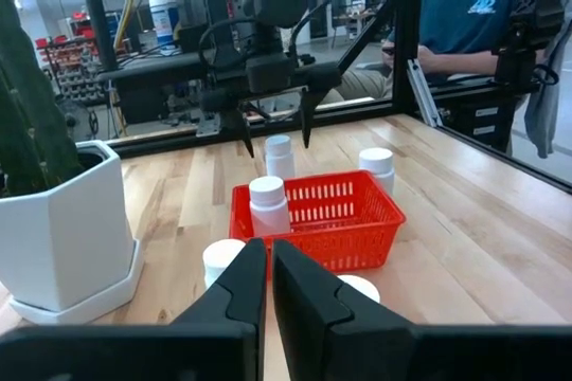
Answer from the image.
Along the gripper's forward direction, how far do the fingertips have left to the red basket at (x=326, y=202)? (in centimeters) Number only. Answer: 28
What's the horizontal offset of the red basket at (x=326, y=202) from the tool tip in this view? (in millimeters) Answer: 95 right
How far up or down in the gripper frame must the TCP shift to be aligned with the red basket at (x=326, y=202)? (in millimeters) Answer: 92 down
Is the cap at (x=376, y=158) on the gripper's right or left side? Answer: right
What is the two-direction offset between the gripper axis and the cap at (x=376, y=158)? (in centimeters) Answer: 15 right, then 4 down
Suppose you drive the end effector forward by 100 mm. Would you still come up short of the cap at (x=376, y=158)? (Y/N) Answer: Y
